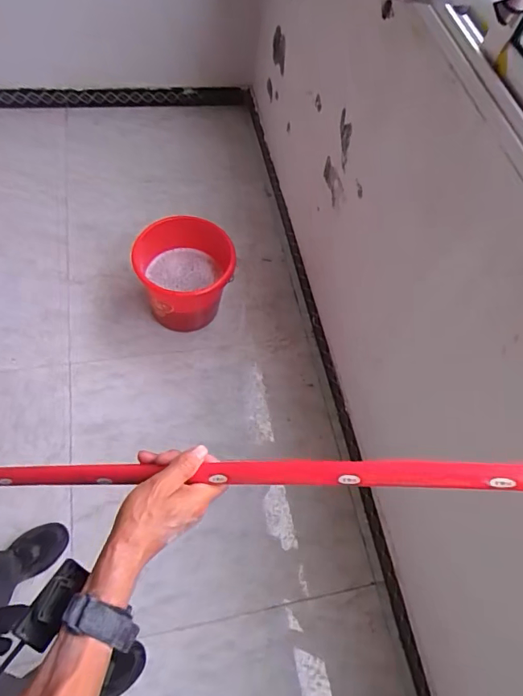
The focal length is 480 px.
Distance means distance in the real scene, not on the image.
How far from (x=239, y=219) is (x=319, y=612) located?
1438 millimetres

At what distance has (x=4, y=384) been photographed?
57.81 inches

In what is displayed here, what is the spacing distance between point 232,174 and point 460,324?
1338 millimetres

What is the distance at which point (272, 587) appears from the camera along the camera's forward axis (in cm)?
130.0

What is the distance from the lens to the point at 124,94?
6.799ft

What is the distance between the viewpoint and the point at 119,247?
69.77 inches

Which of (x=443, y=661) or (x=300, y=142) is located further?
(x=300, y=142)

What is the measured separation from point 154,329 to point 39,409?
17.34 inches

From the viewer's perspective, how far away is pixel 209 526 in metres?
1.34

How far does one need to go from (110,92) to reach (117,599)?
2.19 meters

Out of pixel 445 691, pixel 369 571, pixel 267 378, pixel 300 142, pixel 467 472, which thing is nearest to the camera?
pixel 467 472

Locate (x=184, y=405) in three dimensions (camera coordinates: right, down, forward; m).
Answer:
(-0.245, 0.183, 1.518)

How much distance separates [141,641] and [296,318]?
42.72 inches

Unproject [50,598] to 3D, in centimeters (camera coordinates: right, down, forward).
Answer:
(-18.1, 21.4, 40.7)

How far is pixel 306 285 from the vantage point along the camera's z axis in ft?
5.79

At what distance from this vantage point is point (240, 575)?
1.31 m

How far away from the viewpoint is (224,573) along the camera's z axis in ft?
4.26

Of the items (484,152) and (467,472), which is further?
(484,152)

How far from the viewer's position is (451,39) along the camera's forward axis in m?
0.78

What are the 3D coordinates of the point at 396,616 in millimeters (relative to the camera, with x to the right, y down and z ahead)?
(362, 720, 1279)

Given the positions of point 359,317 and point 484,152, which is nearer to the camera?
point 484,152

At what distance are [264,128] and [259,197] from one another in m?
0.36

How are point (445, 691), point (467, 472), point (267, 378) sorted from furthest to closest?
point (267, 378)
point (445, 691)
point (467, 472)
